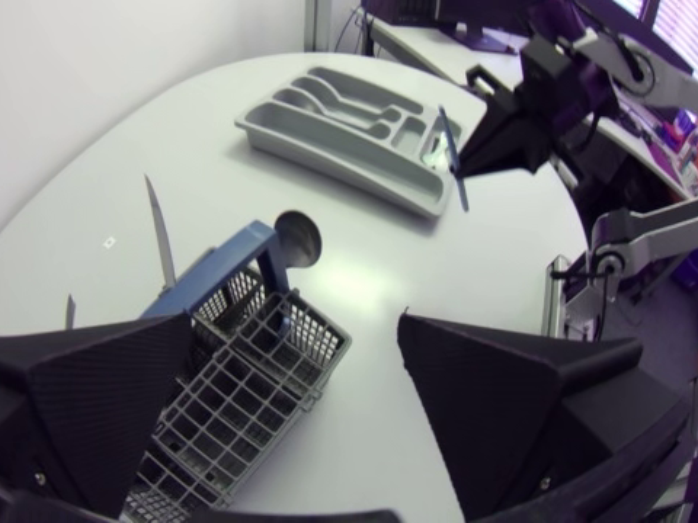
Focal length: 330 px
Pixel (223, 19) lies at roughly 26.8 in from the camera.
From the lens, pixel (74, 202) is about 16.3 in away.
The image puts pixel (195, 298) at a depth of 5.8 in.
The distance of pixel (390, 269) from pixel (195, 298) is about 12.4 in.
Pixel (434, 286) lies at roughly 16.9 in from the camera.
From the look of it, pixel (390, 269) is 17.1 in from the camera.
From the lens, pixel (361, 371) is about 14.0 in away.
